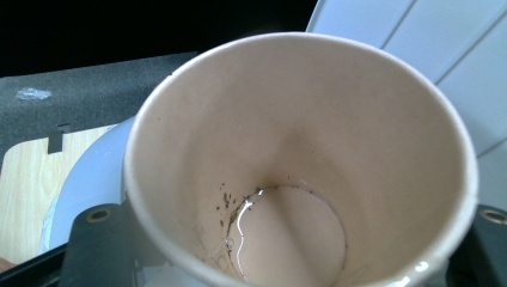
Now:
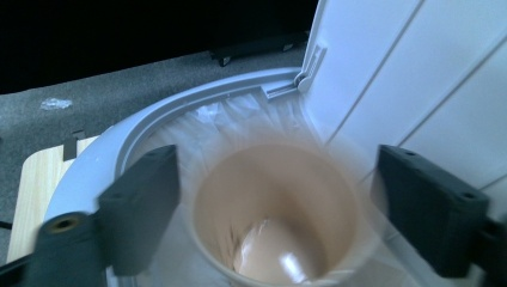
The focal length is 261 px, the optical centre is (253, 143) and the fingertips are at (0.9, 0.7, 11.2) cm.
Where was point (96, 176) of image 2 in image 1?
[105, 168]
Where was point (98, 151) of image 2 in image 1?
[107, 146]
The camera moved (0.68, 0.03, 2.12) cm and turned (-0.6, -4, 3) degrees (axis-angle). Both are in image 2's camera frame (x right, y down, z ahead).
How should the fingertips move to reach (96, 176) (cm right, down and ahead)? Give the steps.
In image 1: (105, 168)
Lens distortion: small
With the camera's turn undone = (105, 168) rotated by (0.6, 4, -3) degrees = (130, 171)
Shift in x = 130 - 96 = 34 px
Pixels from centre = 130 - 253 = -123 px
Depth = (focal length * move right - pixels from centre * move ahead) / shift = (261 * 0.68 - (-123) * 2.12) / 34 = (177.48 - (-260.76)) / 34 = 438.24 / 34 = 12.9 cm
Right of the camera = (x - centre x) * depth / focal length = (96 - 253) * 12.9 / 261 = -7.8 cm
Down from the camera = (y - centre y) * depth / focal length = (176 - 143) * 12.9 / 261 = 1.6 cm
Offset = (right, down, depth) - fingertips = (-7.8, 1.6, 12.9) - (0.9, 0.7, 11.2) = (-8.7, 0.9, 1.7) cm
Between the fingers? no
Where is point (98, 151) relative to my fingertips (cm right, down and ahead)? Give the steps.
In image 1: (107, 146)
Lens distortion: small
With the camera's turn undone = (107, 146) rotated by (0.6, 4, -3) degrees = (130, 150)
Shift in x = 130 - 98 = 32 px
Pixels from centre = 130 - 253 = -123 px
Depth = (focal length * move right - pixels from centre * move ahead) / shift = (261 * 0.68 - (-123) * 2.12) / 32 = (177.48 - (-260.76)) / 32 = 438.24 / 32 = 13.7 cm
Right of the camera = (x - centre x) * depth / focal length = (98 - 253) * 13.7 / 261 = -8.1 cm
Down from the camera = (y - centre y) * depth / focal length = (151 - 143) * 13.7 / 261 = 0.4 cm
Offset = (right, down, depth) - fingertips = (-8.1, 0.4, 13.7) - (0.9, 0.7, 11.2) = (-9.0, -0.3, 2.5) cm
Between the fingers? no
